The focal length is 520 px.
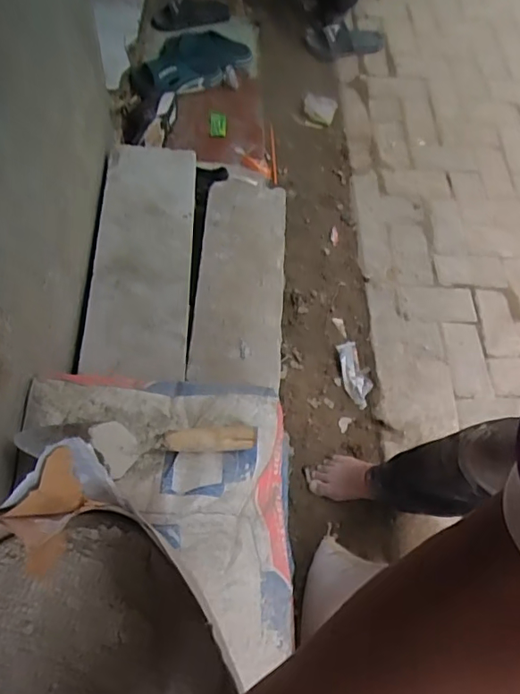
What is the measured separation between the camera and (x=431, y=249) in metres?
1.398

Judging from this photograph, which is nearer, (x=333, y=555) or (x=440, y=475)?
(x=440, y=475)

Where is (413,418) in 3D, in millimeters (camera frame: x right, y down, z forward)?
(349, 164, 1197)

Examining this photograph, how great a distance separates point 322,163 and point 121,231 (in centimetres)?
68.1

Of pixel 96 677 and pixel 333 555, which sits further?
pixel 333 555

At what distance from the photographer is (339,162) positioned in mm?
1501

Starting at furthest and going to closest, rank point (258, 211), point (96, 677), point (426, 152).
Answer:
point (426, 152) > point (258, 211) > point (96, 677)

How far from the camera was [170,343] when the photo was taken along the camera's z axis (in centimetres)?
101.1

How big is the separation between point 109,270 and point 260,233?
1.254 feet

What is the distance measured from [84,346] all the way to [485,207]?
1.142 meters

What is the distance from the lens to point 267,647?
0.664 m

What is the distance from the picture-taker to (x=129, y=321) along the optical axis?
998 millimetres

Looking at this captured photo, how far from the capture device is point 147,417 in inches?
29.97

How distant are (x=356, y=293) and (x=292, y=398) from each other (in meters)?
0.348

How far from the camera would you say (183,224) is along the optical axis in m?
1.116

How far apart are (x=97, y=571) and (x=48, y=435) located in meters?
0.373

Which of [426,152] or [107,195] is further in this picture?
[426,152]

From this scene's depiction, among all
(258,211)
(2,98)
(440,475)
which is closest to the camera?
(2,98)

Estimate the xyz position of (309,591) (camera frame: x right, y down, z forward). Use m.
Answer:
(0.094, 0.461, 0.991)

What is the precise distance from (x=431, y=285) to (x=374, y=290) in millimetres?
150

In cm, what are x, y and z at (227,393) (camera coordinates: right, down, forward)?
(-5.0, 7.2, 80.9)

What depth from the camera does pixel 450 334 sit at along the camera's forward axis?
51.37 inches

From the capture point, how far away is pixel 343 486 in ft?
3.652
